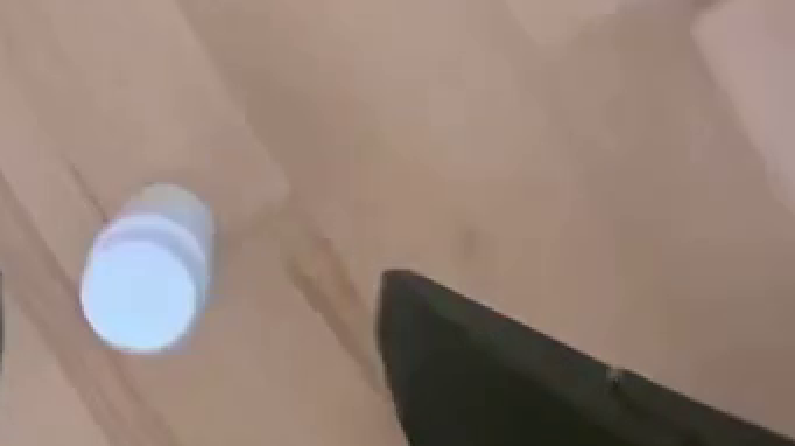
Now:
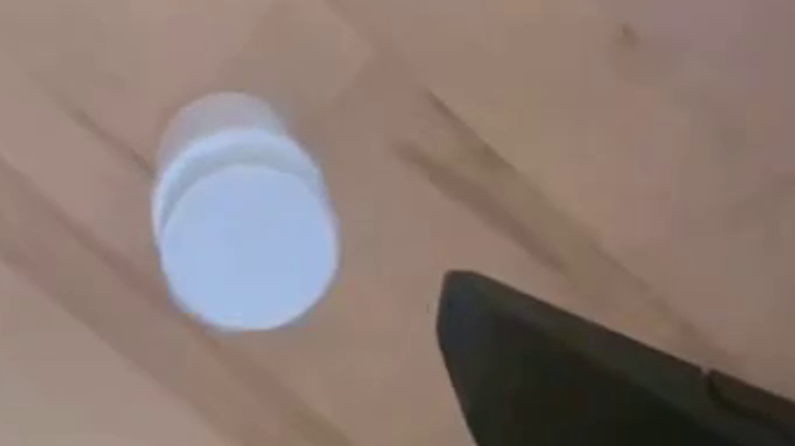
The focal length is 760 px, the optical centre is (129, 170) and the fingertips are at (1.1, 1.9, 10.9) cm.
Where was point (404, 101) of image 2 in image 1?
[300, 231]
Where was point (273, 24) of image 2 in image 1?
[224, 148]
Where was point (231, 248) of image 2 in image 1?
[125, 290]
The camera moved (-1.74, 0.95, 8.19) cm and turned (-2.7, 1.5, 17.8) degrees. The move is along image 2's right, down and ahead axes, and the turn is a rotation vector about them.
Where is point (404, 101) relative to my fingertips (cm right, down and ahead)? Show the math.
Same point in image 1: (300, 231)
Lens distortion: small
Corrected for the turn = (300, 231) rotated by (2.7, -1.5, -17.8) degrees = (284, 144)
Disparity in x = 284 - 404 = -120 px
Pixels from centre = 284 - 129 = 155 px
Depth = (focal length * move right - pixels from centre * move ahead) / disparity = (760 * (-1.74) - 155 * 8.19) / (-120) = (-1322.4 - 1269.45) / (-120) = -2591.85 / (-120) = 21.6 cm
Right of the camera = (x - centre x) * depth / focal length = (404 - 129) * 21.6 / 760 = 7.8 cm
Down from the camera = (y - centre y) * depth / focal length = (101 - 170) * 21.6 / 760 = -2.0 cm
Offset = (right, down, depth) - fingertips = (7.8, -2.0, 21.6) - (1.1, 1.9, 10.9) = (6.7, -3.9, 10.7) cm
Would closing now pinch that exact spot? no
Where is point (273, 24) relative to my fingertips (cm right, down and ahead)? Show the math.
Same point in image 1: (224, 148)
Lens distortion: small
Corrected for the turn = (224, 148) rotated by (2.7, -1.5, -17.8) degrees = (188, 88)
Disparity in x = 188 - 273 = -85 px
Pixels from centre = 188 - 129 = 59 px
Depth = (focal length * move right - pixels from centre * move ahead) / disparity = (760 * (-1.74) - 59 * 8.19) / (-85) = (-1322.4 - 483.21) / (-85) = -1805.61 / (-85) = 21.2 cm
Right of the camera = (x - centre x) * depth / focal length = (273 - 129) * 21.2 / 760 = 4.0 cm
Down from the camera = (y - centre y) * depth / focal length = (24 - 170) * 21.2 / 760 = -4.1 cm
Offset = (right, down, depth) - fingertips = (4.0, -4.1, 21.2) - (1.1, 1.9, 10.9) = (2.9, -6.0, 10.3) cm
Would closing now pinch that exact spot? no
